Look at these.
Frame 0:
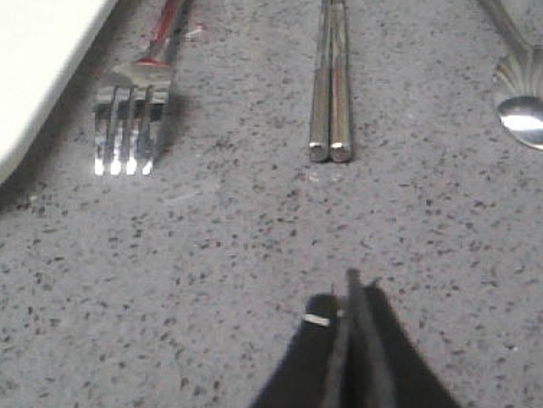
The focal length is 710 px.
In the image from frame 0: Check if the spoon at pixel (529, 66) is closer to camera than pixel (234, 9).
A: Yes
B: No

A: Yes

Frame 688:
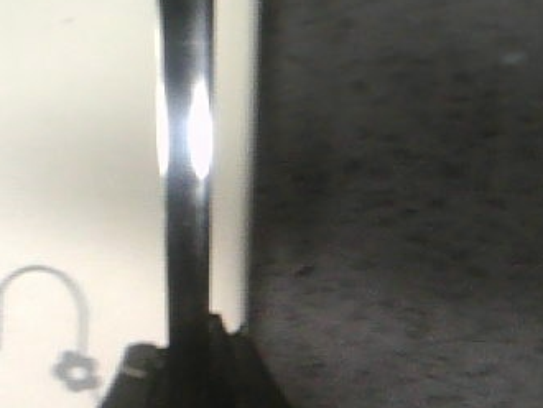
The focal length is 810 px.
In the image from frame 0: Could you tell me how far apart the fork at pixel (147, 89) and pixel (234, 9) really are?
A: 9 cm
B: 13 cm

A: 9 cm

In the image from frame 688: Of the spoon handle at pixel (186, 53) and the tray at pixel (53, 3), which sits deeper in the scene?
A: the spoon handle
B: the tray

B: the tray

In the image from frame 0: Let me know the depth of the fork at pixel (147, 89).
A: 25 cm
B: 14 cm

A: 25 cm

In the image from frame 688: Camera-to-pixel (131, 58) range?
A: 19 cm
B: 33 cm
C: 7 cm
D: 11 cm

A: 19 cm

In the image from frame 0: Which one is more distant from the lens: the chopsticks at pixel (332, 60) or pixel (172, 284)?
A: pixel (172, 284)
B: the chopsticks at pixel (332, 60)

B: the chopsticks at pixel (332, 60)

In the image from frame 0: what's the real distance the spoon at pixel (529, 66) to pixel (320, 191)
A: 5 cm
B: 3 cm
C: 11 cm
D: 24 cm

C: 11 cm

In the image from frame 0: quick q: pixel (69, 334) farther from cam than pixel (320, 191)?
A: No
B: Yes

A: No

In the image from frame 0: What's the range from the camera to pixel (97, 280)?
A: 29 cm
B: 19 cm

B: 19 cm

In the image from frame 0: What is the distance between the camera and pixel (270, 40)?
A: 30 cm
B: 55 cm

A: 30 cm

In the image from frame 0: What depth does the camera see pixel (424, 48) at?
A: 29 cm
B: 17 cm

A: 29 cm

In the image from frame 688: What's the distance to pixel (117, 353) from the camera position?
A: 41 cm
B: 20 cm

B: 20 cm

